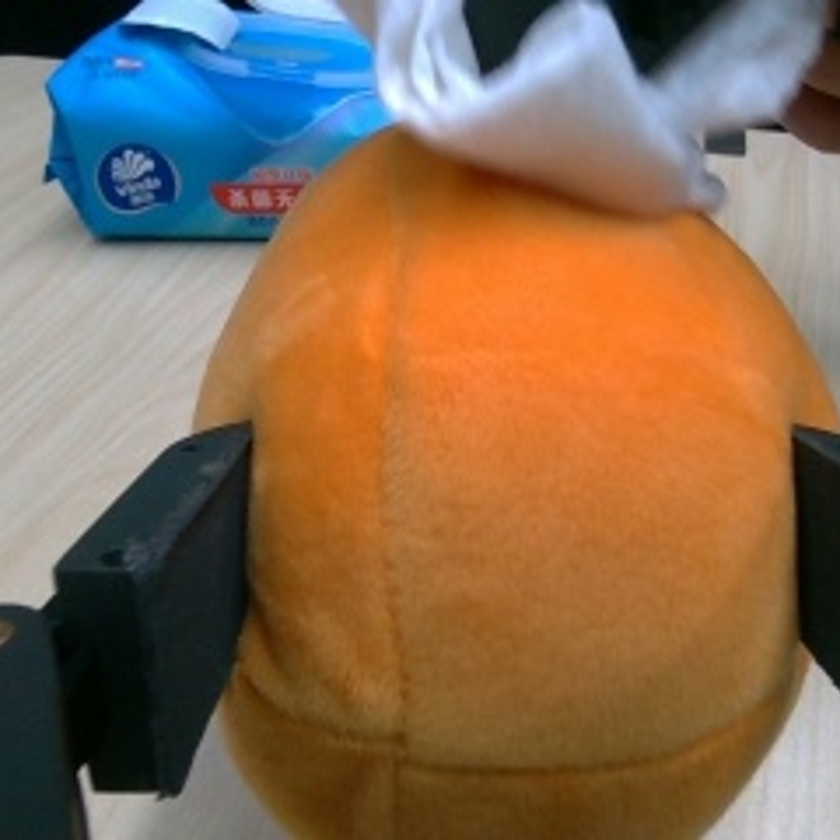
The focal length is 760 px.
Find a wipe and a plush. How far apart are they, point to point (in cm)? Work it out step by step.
Wipe: pixel (575, 124), depth ≈ 8.9 cm
Plush: pixel (516, 372), depth ≈ 7.6 cm
Difference across the image ≈ 3.1 cm
Depth difference = 8.9 - 7.6 = 1.3 cm
Straight-line distance = √(difference across the image² + depth difference²) = √(3.1² + 1.3²) = 3.4 cm
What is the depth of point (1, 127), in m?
0.44
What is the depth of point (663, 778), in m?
0.08
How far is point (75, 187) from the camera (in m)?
0.32
